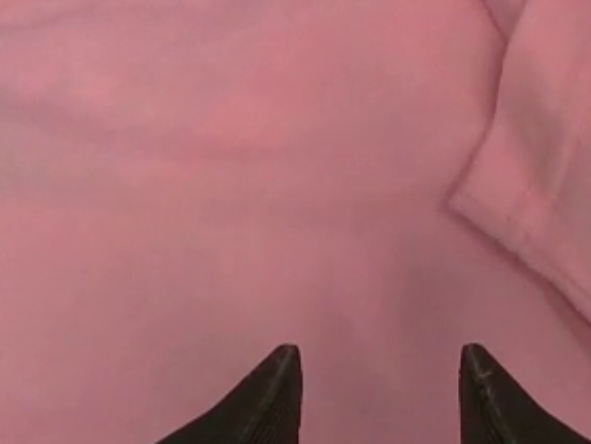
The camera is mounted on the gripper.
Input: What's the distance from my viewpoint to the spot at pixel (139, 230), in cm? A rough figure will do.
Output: 22
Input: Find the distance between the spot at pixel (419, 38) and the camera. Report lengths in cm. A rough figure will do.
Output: 21
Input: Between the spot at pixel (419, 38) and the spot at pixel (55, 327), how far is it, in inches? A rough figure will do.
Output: 5
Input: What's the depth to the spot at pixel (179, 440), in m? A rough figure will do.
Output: 0.10
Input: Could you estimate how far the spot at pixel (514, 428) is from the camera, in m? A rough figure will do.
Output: 0.10
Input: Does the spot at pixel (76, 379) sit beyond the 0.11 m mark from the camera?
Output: yes
